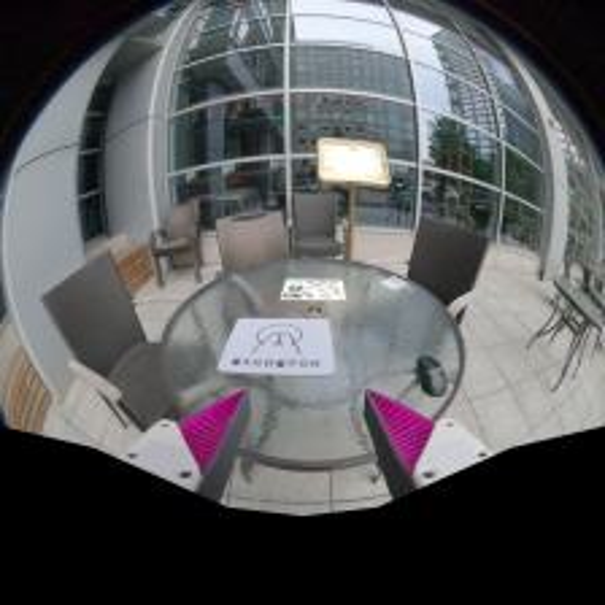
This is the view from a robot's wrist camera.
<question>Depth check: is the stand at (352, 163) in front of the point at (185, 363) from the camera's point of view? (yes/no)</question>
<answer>No</answer>
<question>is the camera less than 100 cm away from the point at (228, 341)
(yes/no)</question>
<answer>Yes</answer>
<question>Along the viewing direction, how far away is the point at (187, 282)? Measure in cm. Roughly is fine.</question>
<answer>281</answer>
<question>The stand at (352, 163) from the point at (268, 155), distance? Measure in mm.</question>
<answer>1958</answer>
